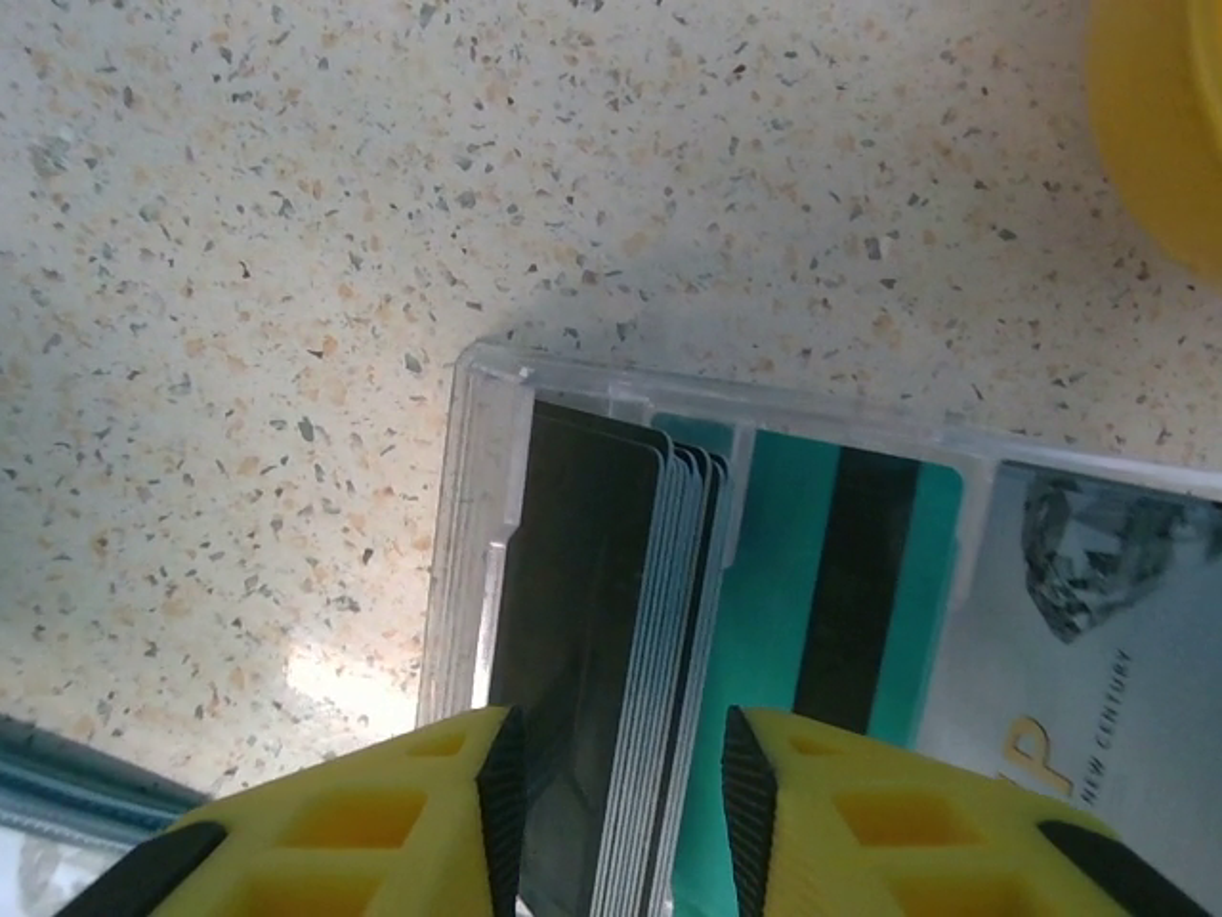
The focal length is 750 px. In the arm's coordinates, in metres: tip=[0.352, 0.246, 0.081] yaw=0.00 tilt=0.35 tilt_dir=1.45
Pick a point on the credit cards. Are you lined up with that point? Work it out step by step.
Credit cards: pixel (650, 633)
Spot straight below the gripper: (619, 692)
Gap right in the picture ≈ 0.005 m
Gap up in the picture ≈ 0.009 m
Picture right, in the arm's axes = (cos(yaw), sin(yaw)) = (cos(0.00), sin(0.00)) = (1.000, 0.000)
Picture up, in the arm's axes = (-sin(yaw), cos(yaw)) = (0.000, 1.000)
Move = gap right × picture right + gap up × picture up = 0.005 × (1.000, 0.000) + 0.009 × (0.000, 1.000) = (0.005, 0.009) m
New position = tip + move = (0.352, 0.246) + (0.005, 0.009) = (0.357, 0.255) m
Length of the move = √(0.005² + 0.009²) = 0.010 m
Lined up (within 0.02 m)? 0.010 < 0.02, so yes
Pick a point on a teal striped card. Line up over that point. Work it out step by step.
Teal striped card: pixel (783, 633)
Spot straight below the gripper: (619, 692)
Gap right in the picture ≈ 0.027 m
Gap up in the picture ≈ 0.005 m
Picture right, in the arm's axes = (cos(yaw), sin(yaw)) = (cos(0.00), sin(0.00)) = (1.000, 0.000)
Picture up, in the arm's axes = (-sin(yaw), cos(yaw)) = (0.000, 1.000)
Move = gap right × picture right + gap up × picture up = 0.027 × (1.000, 0.000) + 0.005 × (0.000, 1.000) = (0.027, 0.005) m
New position = tip + move = (0.352, 0.246) + (0.027, 0.005) = (0.379, 0.251) m
Length of the move = √(0.027² + 0.005²) = 0.027 m
Already lined up (within 0.02 m)? 0.027 ≥ 0.02, so no
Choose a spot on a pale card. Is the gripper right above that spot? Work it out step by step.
Pale card: pixel (1089, 633)
Spot straight below the gripper: (619, 692)
Gap right in the picture ≈ 0.070 m
Gap up in the picture ≈ 0.007 m
Picture right, in the arm's axes = (cos(yaw), sin(yaw)) = (cos(0.00), sin(0.00)) = (1.000, 0.000)
Picture up, in the arm's axes = (-sin(yaw), cos(yaw)) = (0.000, 1.000)
Move = gap right × picture right + gap up × picture up = 0.070 × (1.000, 0.000) + 0.007 × (0.000, 1.000) = (0.070, 0.007) m
New position = tip + move = (0.352, 0.246) + (0.070, 0.007) = (0.422, 0.253) m
Length of the move = √(0.070² + 0.007²) = 0.070 m
Lined up (within 0.02 m)? 0.070 ≥ 0.02, so no
